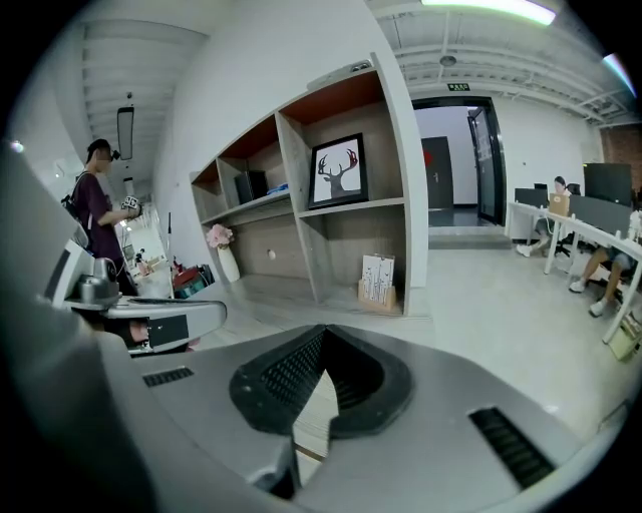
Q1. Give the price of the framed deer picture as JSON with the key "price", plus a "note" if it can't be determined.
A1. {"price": null, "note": "The price can't be told from the photo."}

Q2. How far is the surface at [222, 169] from me, looking through this camera?
A2. Approximately 448mm.

Q3. Which one is closer up, the surface at [348, 190] or the surface at [320, 141]?
A3. The surface at [348, 190].

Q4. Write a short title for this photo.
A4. Gripper View of Office Shelves

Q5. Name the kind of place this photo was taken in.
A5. An indoor office or workspace

Q6. What's the z-distance of the card stand @ [378, 282] from the camera?
A6. Approximately 390mm.

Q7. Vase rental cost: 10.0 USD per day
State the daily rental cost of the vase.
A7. 10.0 USD

